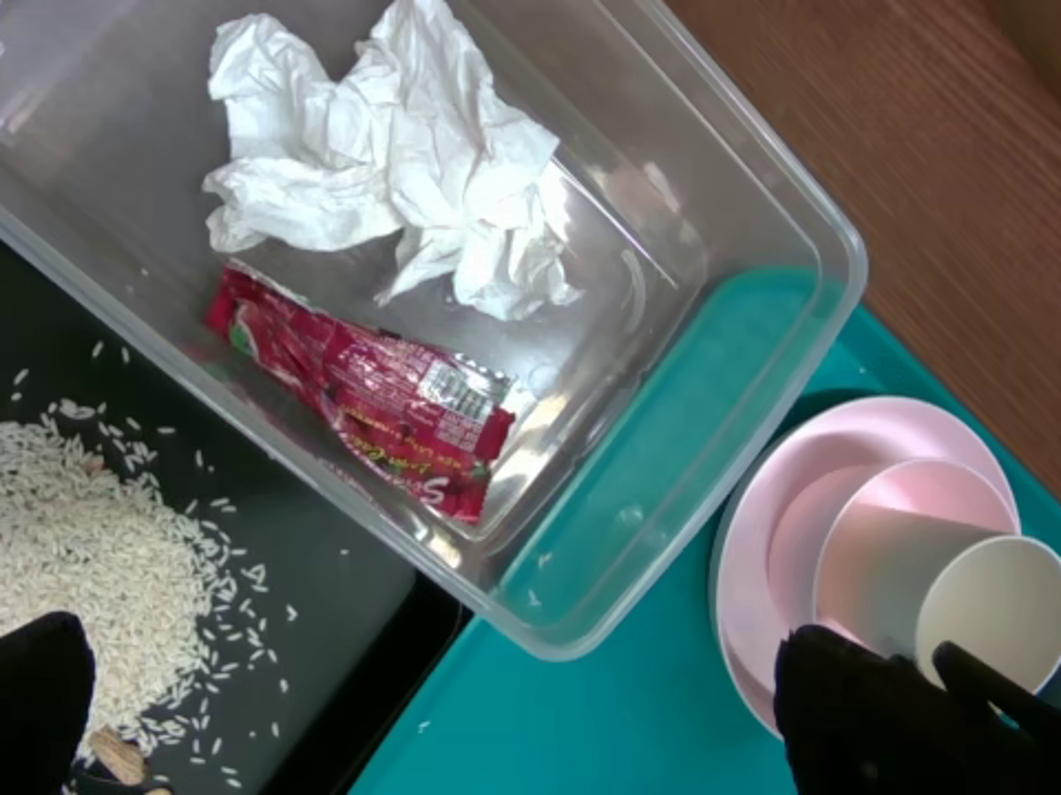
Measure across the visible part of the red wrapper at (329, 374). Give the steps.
Actual size ≈ 13.2 cm
Edge pixels: (208, 314), (497, 458)
Size in the image = √((497 − 208)² + (458 − 314)²) = 323 px
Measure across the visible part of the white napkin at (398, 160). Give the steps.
Actual size ≈ 11.9 cm
Edge pixels: (233, 160), (549, 160)
Size in the image = 549 − 233 = 316 px
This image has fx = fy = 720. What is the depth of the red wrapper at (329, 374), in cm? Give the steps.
Depth = focal length × actual size ÷ size in the image = 720 × 13.2 ÷ 323 = 29.4 cm
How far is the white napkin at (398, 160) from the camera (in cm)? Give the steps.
Depth = focal length × actual size ÷ size in the image = 720 × 11.9 ÷ 316 = 27.1 cm
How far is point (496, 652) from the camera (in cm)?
33.8
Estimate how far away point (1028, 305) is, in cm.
40.3
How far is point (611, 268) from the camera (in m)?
0.335
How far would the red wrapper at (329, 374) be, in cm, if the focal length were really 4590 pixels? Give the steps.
Depth = focal length × actual size ÷ size in the image = 4590 × 13.2 ÷ 323 = 187.6 cm
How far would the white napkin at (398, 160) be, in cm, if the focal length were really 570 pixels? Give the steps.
Depth = focal length × actual size ÷ size in the image = 570 × 11.9 ÷ 316 = 21.5 cm
